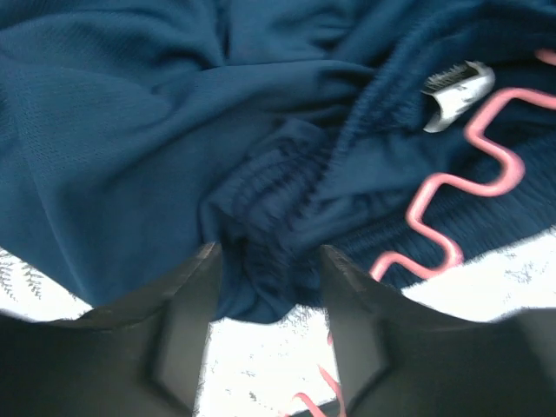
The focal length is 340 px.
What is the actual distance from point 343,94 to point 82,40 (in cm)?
12.1

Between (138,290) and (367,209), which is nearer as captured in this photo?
(138,290)

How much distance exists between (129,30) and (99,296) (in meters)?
0.117

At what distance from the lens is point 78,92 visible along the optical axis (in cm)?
13.6

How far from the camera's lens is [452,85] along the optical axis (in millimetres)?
175

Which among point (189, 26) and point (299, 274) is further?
point (299, 274)

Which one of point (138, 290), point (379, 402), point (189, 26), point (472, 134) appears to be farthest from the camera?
point (472, 134)

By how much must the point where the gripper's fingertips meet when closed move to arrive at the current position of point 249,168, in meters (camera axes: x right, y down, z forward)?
(-0.010, -0.040, 0.024)

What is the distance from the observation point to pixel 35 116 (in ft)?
0.428

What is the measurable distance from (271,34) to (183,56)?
43 millimetres

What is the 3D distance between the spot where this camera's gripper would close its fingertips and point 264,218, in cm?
3.0

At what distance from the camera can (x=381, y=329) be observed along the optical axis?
65mm

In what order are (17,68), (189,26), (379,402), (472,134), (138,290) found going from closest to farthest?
(379,402) < (138,290) < (17,68) < (189,26) < (472,134)

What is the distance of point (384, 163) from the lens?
18.0 centimetres

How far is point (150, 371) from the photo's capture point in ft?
0.219

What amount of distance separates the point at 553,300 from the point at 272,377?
0.247 m

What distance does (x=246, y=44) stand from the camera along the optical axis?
0.514 feet

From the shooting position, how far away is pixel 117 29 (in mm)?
138

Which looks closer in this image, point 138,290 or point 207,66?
point 138,290

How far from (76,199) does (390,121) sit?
15.4cm

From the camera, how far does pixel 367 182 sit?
178 mm

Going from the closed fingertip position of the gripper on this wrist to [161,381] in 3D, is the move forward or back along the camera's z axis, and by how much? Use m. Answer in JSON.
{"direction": "back", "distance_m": 0.076}

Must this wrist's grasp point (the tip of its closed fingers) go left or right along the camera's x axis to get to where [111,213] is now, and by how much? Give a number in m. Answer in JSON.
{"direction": "left", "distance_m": 0.073}

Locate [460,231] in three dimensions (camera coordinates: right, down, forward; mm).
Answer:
(93, 10, 166)

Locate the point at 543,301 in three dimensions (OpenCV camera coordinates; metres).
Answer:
(0.229, 0.075, 0.283)

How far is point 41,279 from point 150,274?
0.253 feet

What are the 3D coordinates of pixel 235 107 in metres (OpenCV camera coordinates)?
(-0.017, -0.050, 0.163)
